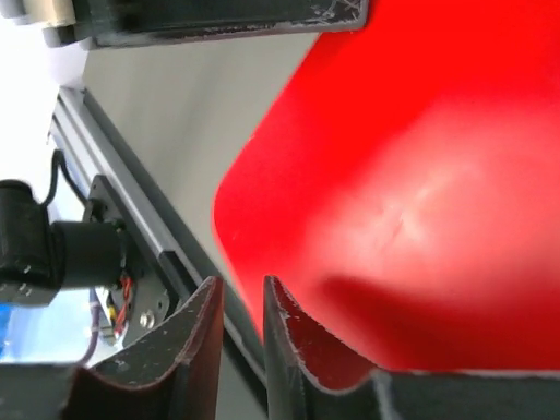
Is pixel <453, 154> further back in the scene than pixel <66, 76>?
nope

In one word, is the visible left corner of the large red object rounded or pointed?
Rounded

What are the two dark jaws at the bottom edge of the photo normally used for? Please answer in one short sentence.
They are normally used for gripping and holding objects.

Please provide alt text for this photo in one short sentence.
A close view past dark gripper jaws shows a glossy red object on a grey surface, with black equipment mounted along a metal rail at the left.

